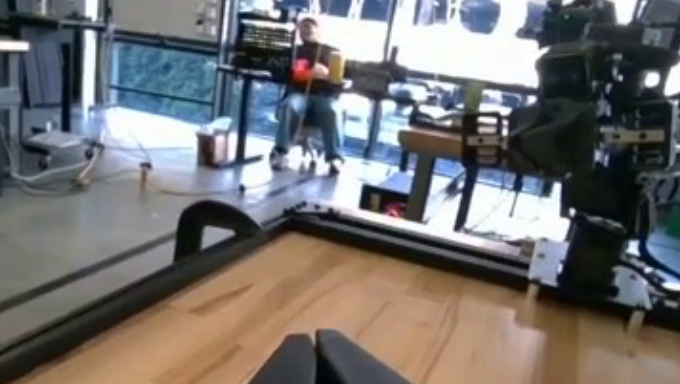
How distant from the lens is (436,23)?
13.951 feet

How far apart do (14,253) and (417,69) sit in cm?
279.4

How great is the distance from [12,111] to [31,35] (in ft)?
1.806

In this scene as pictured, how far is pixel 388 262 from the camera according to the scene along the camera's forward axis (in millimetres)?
766

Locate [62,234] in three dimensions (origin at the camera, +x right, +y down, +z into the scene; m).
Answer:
(-1.392, 0.206, 2.944)

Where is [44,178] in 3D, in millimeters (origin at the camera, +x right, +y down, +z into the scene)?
(-1898, -93, 3793)

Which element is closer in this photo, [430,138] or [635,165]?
[635,165]

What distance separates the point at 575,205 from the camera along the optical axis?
71.7cm

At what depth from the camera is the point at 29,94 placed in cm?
379.9

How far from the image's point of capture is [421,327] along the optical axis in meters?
0.599

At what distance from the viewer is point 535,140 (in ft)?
1.860

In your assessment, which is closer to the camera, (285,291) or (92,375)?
(92,375)

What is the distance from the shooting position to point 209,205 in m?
0.731

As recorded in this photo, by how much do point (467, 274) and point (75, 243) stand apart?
100.04 inches

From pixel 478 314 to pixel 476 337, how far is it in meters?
0.057

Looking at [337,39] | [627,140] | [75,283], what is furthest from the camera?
[337,39]

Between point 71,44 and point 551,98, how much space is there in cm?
411.6

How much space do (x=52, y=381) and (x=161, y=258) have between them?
8.367 feet

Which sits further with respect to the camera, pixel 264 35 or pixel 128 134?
pixel 128 134

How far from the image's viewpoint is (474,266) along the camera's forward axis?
2.515ft

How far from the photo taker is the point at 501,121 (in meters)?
0.635

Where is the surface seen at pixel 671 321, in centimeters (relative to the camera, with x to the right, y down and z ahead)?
(35.3, 14.2, 70.6)

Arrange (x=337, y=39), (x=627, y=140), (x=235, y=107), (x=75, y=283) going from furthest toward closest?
(x=235, y=107), (x=337, y=39), (x=75, y=283), (x=627, y=140)
